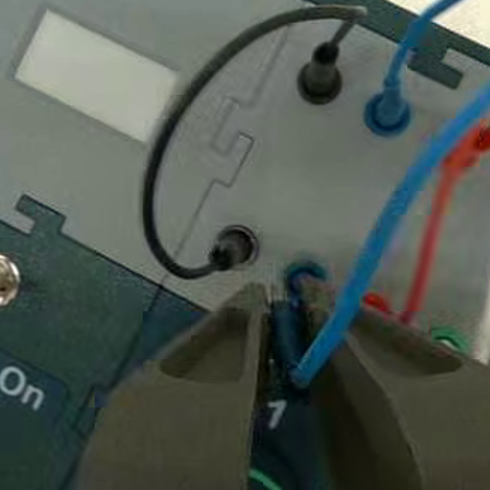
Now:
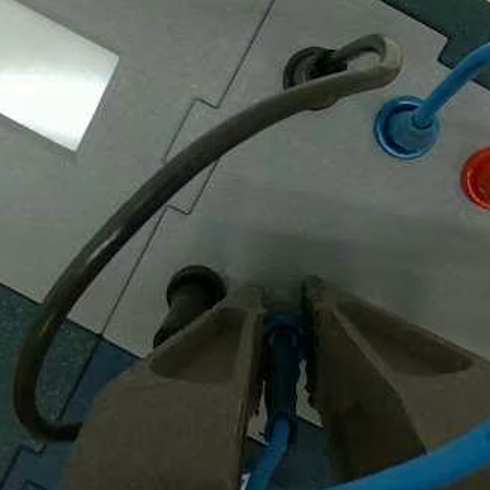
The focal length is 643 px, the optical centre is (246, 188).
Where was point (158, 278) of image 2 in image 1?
[207, 235]
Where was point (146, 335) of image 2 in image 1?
[198, 283]
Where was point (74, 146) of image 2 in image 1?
[144, 138]
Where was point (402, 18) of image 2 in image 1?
[379, 39]
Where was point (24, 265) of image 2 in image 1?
[105, 231]
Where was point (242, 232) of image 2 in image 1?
[270, 198]
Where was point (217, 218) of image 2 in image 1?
[251, 188]
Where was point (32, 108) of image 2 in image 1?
[115, 113]
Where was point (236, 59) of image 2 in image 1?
[263, 72]
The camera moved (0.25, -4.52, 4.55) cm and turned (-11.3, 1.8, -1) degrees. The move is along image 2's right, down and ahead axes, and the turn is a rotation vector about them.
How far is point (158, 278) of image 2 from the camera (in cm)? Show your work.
Same point in image 1: (207, 235)
Lens distortion: small
Corrected for the turn = (207, 235) rotated by (11.3, -1.8, 1) degrees = (187, 107)
Parallax in y = 107 - 278 = -171 px
Pixels from centre = 107 - 188 = -81 px
Depth = (focal length × move down - pixels from centre × move ahead) / parallax = (643 × (-4.52) - (-81) × 4.55) / (-171) = (-2906.36 - (-368.55)) / (-171) = -2537.81 / (-171) = 14.8 cm
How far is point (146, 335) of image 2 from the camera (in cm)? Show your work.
Same point in image 1: (198, 283)
Lens distortion: small
Corrected for the turn = (198, 283) rotated by (11.3, -1.8, 1) degrees = (178, 155)
Parallax in y = 155 - 335 = -180 px
Pixels from centre = 155 - 188 = -33 px
Depth = (focal length × move down - pixels from centre × move ahead) / parallax = (643 × (-4.52) - (-33) × 4.55) / (-180) = (-2906.36 - (-150.15)) / (-180) = -2756.21 / (-180) = 15.3 cm
